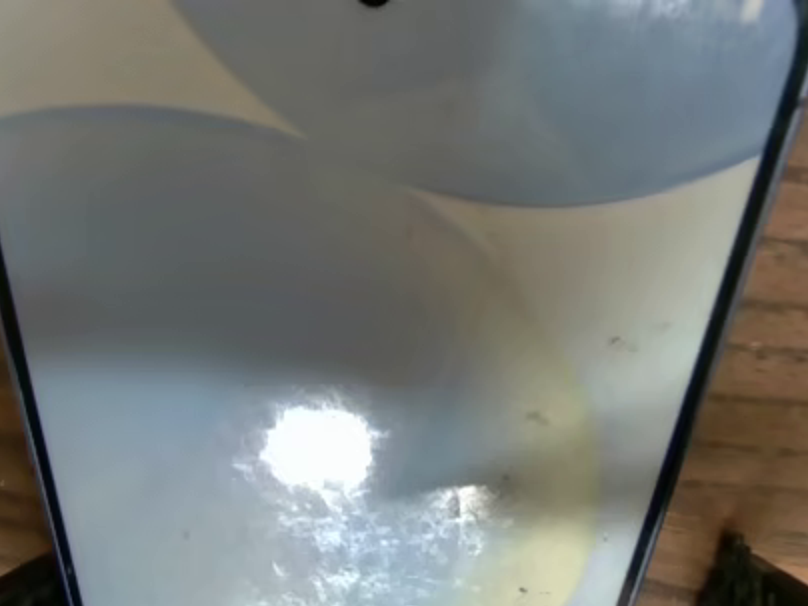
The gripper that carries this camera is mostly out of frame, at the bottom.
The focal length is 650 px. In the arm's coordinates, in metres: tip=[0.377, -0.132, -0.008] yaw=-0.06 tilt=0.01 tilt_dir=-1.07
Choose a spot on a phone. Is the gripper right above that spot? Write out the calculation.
Phone: at (369, 221)
Going straight down, the gripper lands at: (367, 591)
Gap right in the picture ≈ 0.000 m
Gap up in the picture ≈ 0.055 m
Picture right, in the arm's axes = (cos(yaw), sin(yaw)) = (cos(-0.06), sin(-0.06)) = (0.998, -0.060)
Picture up, in the arm's axes = (-sin(yaw), cos(yaw)) = (0.060, 0.998)
Move = gap right × picture right + gap up × picture up = 0.000 × (0.998, -0.060) + 0.055 × (0.060, 0.998) = (0.003, 0.055) m
Goal = tip + move = (0.377, -0.132) + (0.003, 0.055) = (0.380, -0.077) m
Length of the move = √(0.003² + 0.055²) = 0.055 m
Lined up (within 0.02 m)? 0.055 ≥ 0.02, so no
